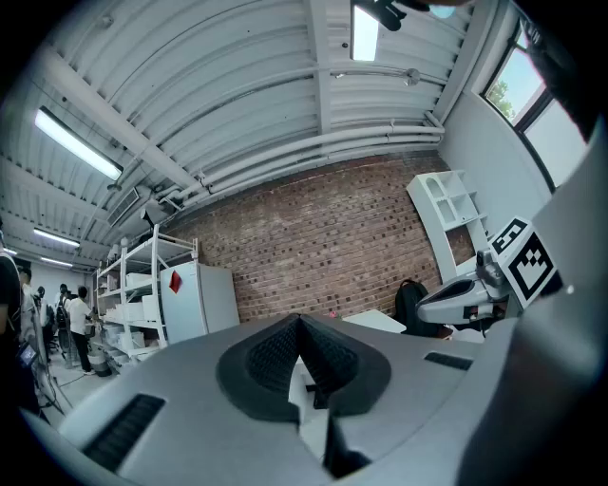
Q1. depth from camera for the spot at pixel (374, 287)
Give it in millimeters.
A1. The z-distance from the camera to the spot at pixel (374, 287) is 1367 mm.

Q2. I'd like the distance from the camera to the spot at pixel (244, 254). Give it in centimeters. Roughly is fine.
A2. From the viewpoint of this photo, the spot at pixel (244, 254) is 161 cm away.

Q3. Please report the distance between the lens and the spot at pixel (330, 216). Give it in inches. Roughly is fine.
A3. In this image, the depth of the spot at pixel (330, 216) is roughly 63 in.

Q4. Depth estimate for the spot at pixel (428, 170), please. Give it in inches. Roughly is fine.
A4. The spot at pixel (428, 170) is at a depth of 64 in.

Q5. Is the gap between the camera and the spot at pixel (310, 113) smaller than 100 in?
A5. Yes

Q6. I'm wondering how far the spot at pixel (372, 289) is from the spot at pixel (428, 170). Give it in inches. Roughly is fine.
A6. The real-world distance between the spot at pixel (428, 170) and the spot at pixel (372, 289) is approximately 79 in.

